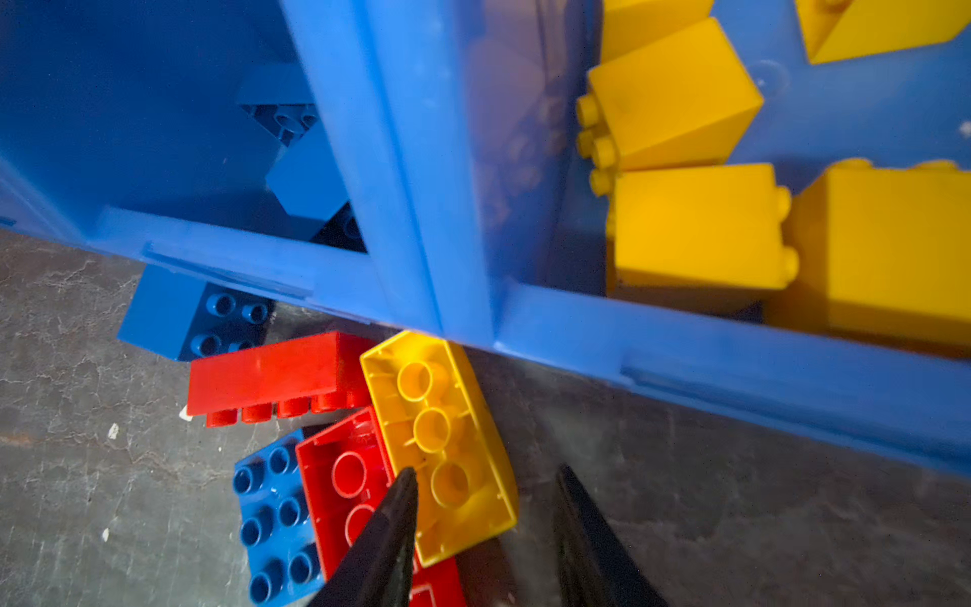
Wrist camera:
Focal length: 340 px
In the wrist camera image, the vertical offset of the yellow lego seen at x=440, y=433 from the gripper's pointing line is 0.2 centimeters up.
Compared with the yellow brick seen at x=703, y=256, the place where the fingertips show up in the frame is lower.
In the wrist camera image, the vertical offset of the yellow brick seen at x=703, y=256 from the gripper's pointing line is 5.8 centimeters up.
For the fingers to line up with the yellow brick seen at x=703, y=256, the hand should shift 5.6 centimeters to the right.
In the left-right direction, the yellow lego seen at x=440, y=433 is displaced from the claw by 1.4 centimeters to the left.
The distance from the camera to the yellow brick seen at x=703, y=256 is 8.6 centimeters.
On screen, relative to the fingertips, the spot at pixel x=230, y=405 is higher.
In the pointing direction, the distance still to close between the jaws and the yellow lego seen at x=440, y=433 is 1.8 centimeters.
